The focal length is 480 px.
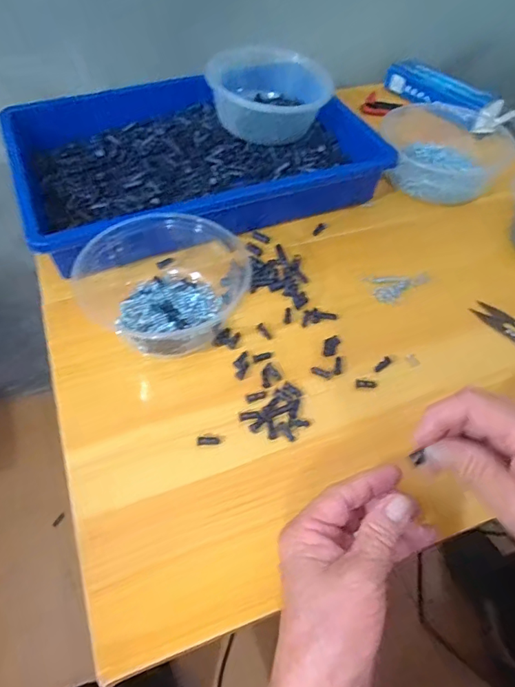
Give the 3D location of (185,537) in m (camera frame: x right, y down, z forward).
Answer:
(-0.046, 0.124, 0.306)

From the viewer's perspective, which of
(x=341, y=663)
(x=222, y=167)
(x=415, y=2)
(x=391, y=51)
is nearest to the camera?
(x=341, y=663)

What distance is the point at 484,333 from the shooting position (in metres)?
0.425

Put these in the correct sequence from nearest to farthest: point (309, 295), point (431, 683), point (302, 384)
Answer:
point (302, 384) → point (309, 295) → point (431, 683)

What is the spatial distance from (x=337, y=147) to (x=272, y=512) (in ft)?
1.404

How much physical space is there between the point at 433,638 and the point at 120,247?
72.4 cm

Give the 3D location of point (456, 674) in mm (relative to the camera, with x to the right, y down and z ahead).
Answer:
(289, 480, 701)

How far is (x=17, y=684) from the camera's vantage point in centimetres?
69.9

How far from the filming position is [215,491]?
323mm

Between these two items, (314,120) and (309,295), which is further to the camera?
(314,120)

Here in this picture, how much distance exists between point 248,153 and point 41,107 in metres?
0.235

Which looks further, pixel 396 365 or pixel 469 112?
pixel 469 112

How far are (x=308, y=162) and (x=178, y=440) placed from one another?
368 millimetres

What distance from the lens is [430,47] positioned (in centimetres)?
107.9

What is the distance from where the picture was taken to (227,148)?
56.0 cm

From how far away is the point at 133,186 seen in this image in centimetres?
50.9

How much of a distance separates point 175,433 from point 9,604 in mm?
603

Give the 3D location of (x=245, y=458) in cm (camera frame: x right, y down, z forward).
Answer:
(-0.9, 8.2, 34.0)

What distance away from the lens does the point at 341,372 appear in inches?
15.50

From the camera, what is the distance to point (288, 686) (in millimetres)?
231

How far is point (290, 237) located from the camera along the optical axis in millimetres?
493

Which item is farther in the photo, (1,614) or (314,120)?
(1,614)

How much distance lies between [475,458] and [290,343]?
7.40 inches
